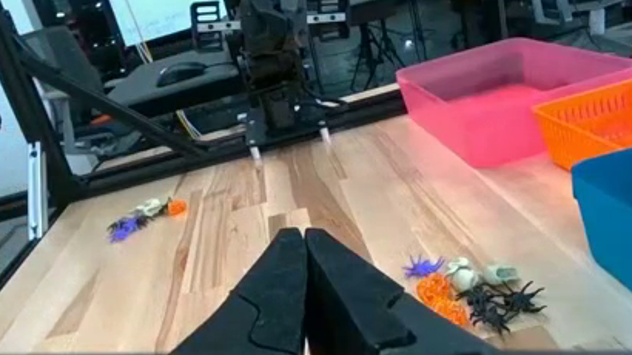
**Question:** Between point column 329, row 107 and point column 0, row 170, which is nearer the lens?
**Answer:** Point column 329, row 107

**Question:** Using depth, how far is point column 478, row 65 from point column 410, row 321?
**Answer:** 748 mm

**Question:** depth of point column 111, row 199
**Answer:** 721 mm

